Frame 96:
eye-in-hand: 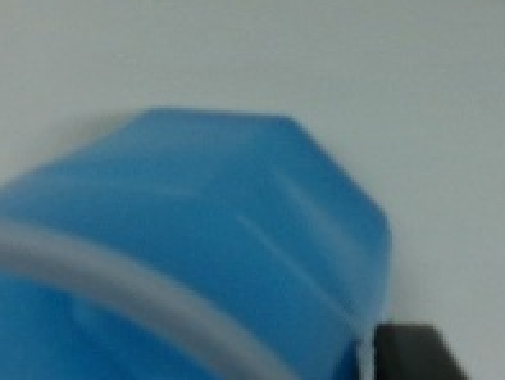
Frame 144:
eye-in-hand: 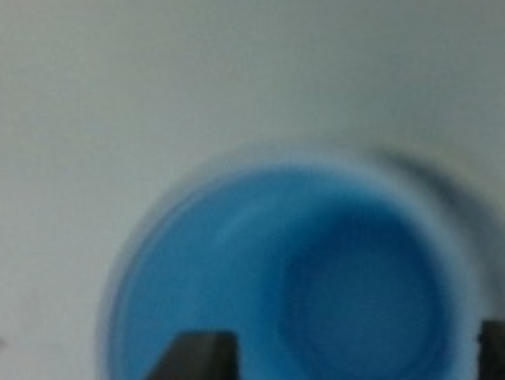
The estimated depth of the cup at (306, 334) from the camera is 27 cm.
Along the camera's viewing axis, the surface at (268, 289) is 27 cm out.
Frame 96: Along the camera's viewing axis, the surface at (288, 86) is 21 cm out.
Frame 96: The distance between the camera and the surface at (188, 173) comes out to 21 cm.
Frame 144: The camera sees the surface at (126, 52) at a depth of 28 cm.
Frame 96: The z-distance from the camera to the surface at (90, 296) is 20 cm.
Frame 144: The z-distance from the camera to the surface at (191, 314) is 26 cm.
